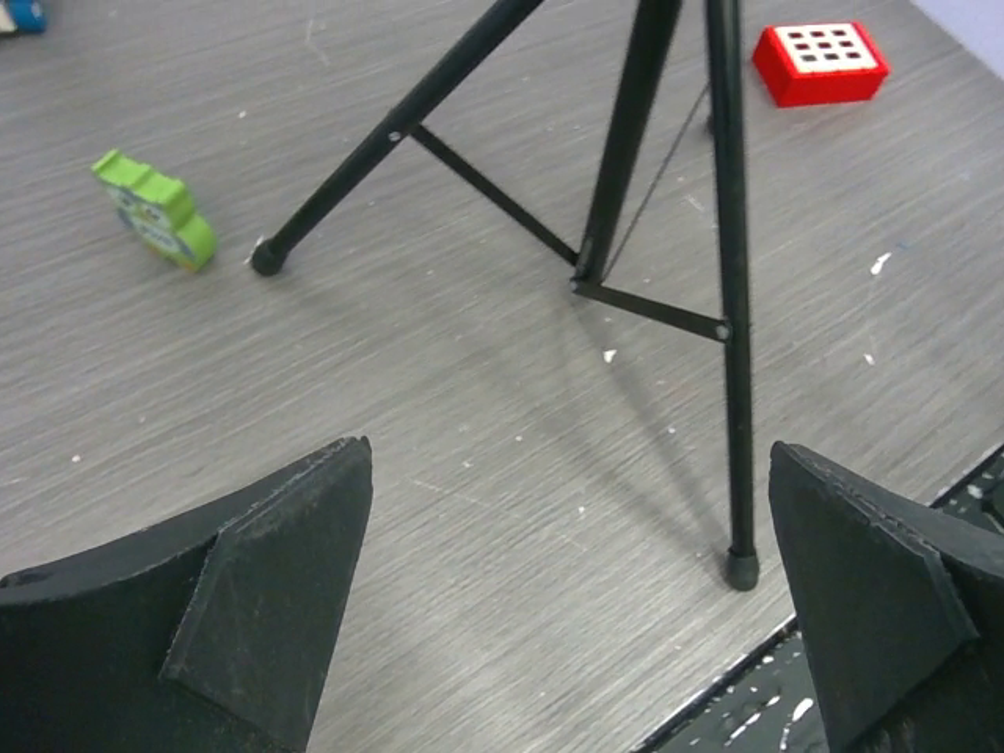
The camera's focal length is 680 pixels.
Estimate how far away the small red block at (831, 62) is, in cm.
57.1
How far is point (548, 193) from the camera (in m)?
0.49
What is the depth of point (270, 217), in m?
0.45
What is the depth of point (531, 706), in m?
0.34
